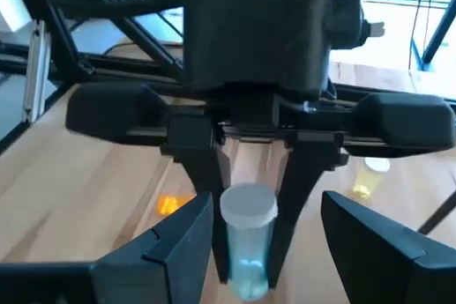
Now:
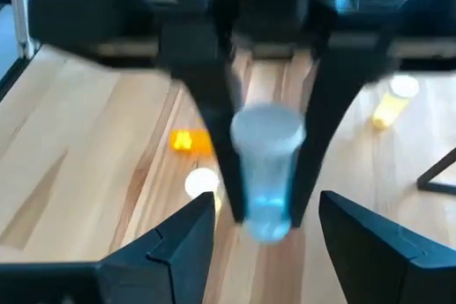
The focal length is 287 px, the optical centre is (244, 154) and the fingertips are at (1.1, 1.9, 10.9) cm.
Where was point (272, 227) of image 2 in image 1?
[252, 286]
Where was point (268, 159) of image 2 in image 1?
[249, 228]
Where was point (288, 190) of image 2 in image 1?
[266, 254]
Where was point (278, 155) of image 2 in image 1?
[256, 226]
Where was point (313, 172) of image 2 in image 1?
[287, 237]
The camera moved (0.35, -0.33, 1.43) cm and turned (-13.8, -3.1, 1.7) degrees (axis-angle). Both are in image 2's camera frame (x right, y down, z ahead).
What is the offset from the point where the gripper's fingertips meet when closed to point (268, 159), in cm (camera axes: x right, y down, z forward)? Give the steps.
In image 1: (249, 228)
Lens distortion: small
With the camera's turn undone = (249, 228) rotated by (13.8, 3.1, -1.7) degrees = (265, 157)
Disparity in x = 265 - 268 = -3 px, too small to triangulate
Depth by eye ≈ 10.5 cm
Right of the camera = (x - centre x) * depth / focal length = (268 - 244) * 10.5 / 287 = 0.9 cm
Down from the camera = (y - centre y) * depth / focal length = (159 - 154) * 10.5 / 287 = 0.2 cm
From the fingertips = (right, down, depth) - fingertips = (0.9, 0.2, 10.5) - (1.1, 1.9, 10.9) = (-0.2, -1.7, -0.4) cm
Between the fingers? maybe
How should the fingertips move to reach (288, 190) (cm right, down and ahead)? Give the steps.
In image 1: (266, 254)
Lens distortion: small
With the camera's turn undone = (266, 254) rotated by (13.8, 3.1, -1.7) degrees = (282, 181)
Disparity in y = 181 - 190 = -9 px, too small to triangulate
Depth by eye ≈ 12.4 cm
Right of the camera = (x - centre x) * depth / focal length = (288 - 244) * 12.4 / 287 = 1.9 cm
Down from the camera = (y - centre y) * depth / focal length = (190 - 154) * 12.4 / 287 = 1.6 cm
From the fingertips = (right, down, depth) - fingertips = (1.9, 1.6, 12.4) - (1.1, 1.9, 10.9) = (0.8, -0.3, 1.5) cm
Between the fingers? maybe
